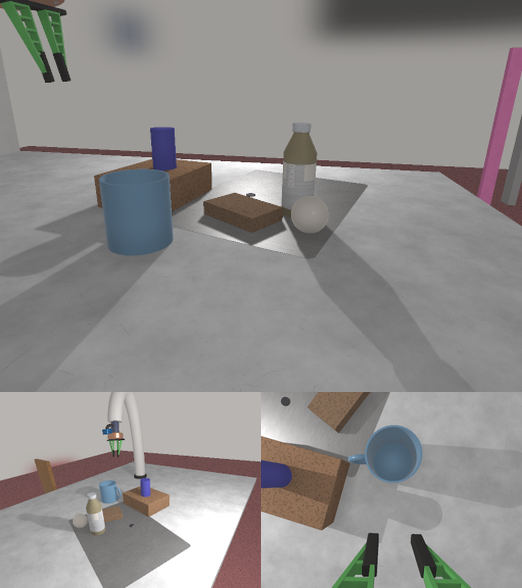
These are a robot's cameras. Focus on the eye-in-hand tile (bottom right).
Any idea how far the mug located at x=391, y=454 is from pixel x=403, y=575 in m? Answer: ~0.265 m
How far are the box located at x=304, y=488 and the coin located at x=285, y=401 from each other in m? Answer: It's about 0.211 m.
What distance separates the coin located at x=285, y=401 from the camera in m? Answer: Roughly 0.317 m.
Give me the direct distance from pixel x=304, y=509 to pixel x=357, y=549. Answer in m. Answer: Roughly 0.142 m in a straight line.
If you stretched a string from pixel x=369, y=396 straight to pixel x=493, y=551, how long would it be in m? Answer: Estimated: 0.421 m.
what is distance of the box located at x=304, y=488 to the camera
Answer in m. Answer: Estimated at 0.269 m.
